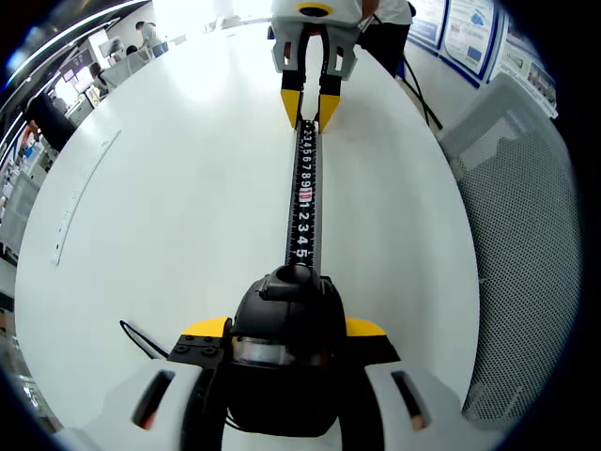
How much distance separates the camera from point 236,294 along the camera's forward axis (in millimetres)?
137

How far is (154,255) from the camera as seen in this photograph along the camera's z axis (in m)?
0.15

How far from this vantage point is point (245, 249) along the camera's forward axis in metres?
0.15

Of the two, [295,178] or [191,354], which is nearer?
[191,354]

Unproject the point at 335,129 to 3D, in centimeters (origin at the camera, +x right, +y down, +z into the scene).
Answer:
(5.1, -11.8, 21.1)

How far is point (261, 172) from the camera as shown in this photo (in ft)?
0.60

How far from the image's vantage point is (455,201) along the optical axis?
0.17 meters

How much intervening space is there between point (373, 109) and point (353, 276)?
0.24m

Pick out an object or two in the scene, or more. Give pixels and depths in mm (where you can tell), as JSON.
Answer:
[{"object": "tape measure", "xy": [281, 362]}, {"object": "mesh chair", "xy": [525, 235]}, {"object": "blade", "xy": [305, 201], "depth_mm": 162}]

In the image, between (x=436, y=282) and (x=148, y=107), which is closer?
(x=436, y=282)

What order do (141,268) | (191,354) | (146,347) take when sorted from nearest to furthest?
(191,354) → (146,347) → (141,268)

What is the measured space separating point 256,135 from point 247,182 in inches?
2.74

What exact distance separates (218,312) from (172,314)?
4.3 cm

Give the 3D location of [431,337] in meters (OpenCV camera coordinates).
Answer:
(0.116, 0.091, 0.117)

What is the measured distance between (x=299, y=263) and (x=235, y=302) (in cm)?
5.5

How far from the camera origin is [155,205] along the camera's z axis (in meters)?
0.17

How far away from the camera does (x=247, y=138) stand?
0.21 meters

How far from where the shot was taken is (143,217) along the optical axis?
16.6 cm
